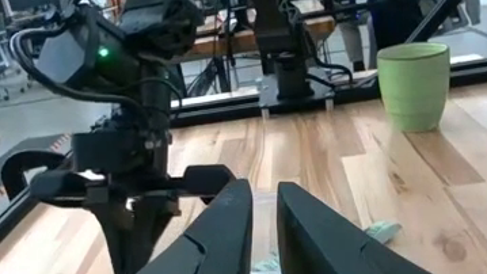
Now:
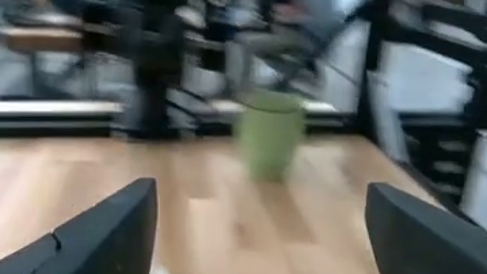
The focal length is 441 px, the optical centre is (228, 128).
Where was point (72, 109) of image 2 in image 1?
[220, 98]
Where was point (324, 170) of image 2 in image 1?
[482, 114]
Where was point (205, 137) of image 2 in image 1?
[348, 104]
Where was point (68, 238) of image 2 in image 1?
on the gripper
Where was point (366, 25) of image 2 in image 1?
out of view
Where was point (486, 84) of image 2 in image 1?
out of view
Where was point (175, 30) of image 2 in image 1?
moved
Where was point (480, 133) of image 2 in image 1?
out of view
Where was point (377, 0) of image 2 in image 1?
out of view
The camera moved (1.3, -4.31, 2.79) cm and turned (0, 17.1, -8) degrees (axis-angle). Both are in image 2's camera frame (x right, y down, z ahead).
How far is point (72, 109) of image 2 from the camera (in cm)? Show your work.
In image 1: (220, 98)
Lens distortion: small
Without the rotation = (220, 98) rotated by (0, -17.1, 8) degrees = (89, 86)
Shift in y = 86 − 109 = -23 px
Pixels from centre = 86 − 128 = -42 px
Depth = (focal length × move down − pixels from centre × move ahead) / shift = (441 × (-4.31) − (-42) × 2.79) / (-23) = (-1900.71 − (-117.18)) / (-23) = -1783.53 / (-23) = 77.5 cm
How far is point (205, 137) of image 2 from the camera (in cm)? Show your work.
In image 1: (348, 104)
Lens distortion: small
Without the rotation = (348, 104) rotated by (0, -17.1, 8) degrees = (216, 112)
Shift in y = 112 − 137 = -25 px
Pixels from centre = 112 − 128 = -16 px
Depth = (focal length × move down − pixels from centre × move ahead) / shift = (441 × (-4.31) − (-16) × 2.79) / (-25) = (-1900.71 − (-44.64)) / (-25) = -1856.07 / (-25) = 74.2 cm
